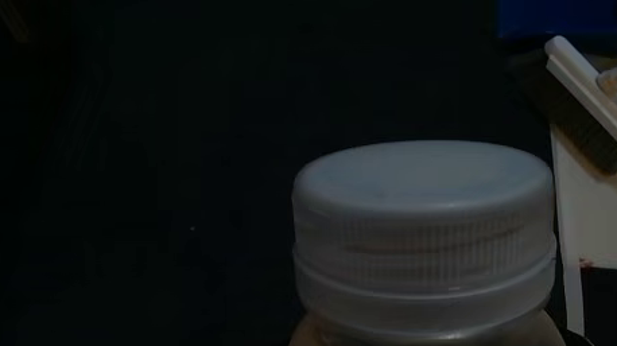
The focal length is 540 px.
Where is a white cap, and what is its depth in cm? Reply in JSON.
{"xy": [425, 238], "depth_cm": 5.9}
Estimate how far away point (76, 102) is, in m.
0.33
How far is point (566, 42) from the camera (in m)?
0.43
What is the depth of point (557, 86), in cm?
44.5
